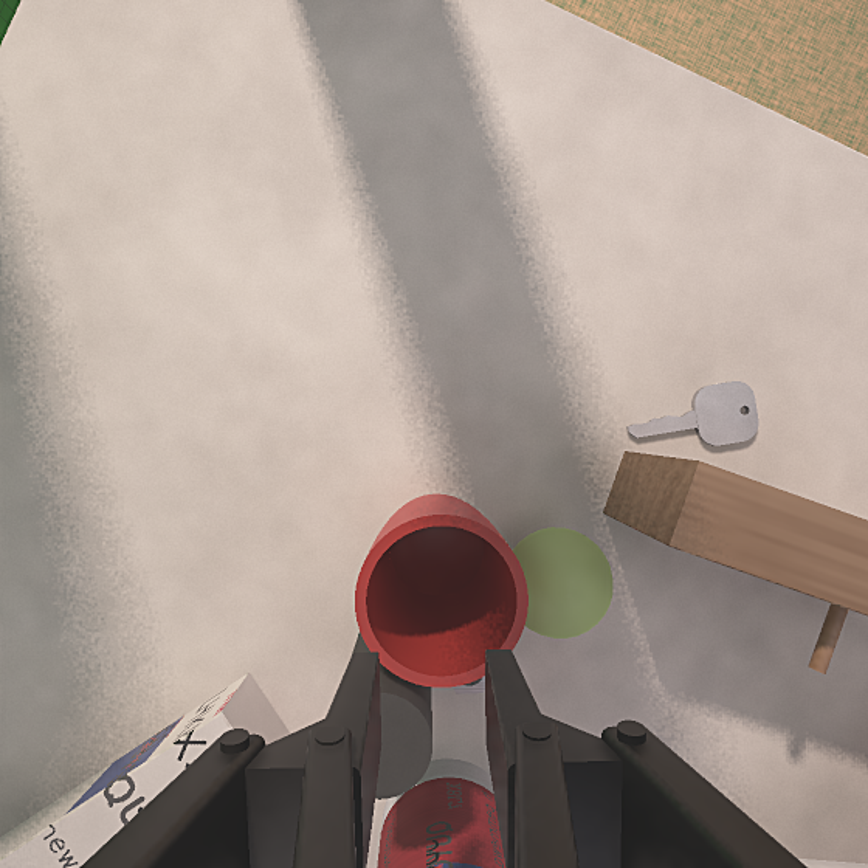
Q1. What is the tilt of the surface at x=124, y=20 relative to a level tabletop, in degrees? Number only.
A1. 0

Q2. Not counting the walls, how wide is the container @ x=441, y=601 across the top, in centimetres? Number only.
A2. 4.5

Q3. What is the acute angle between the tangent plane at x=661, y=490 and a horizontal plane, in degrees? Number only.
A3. 90

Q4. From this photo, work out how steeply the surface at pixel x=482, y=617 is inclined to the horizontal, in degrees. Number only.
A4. 89

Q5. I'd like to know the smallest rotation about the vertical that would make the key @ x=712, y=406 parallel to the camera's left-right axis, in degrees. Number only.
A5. 9

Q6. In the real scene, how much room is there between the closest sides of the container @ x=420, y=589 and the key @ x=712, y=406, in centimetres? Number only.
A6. 7.2

